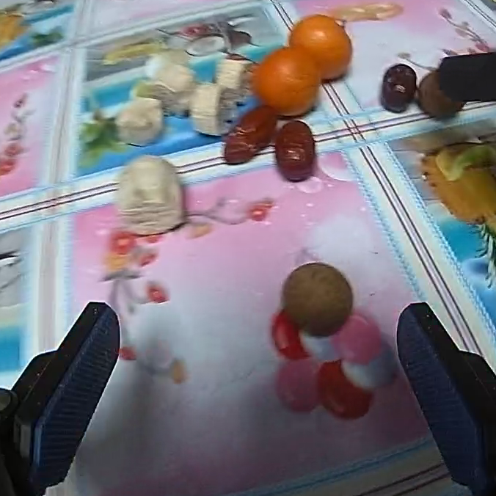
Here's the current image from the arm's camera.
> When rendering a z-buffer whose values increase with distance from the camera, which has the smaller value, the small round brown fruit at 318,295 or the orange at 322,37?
the small round brown fruit
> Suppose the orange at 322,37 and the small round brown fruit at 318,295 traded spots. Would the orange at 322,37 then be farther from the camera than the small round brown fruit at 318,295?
no
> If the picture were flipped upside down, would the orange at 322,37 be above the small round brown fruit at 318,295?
no
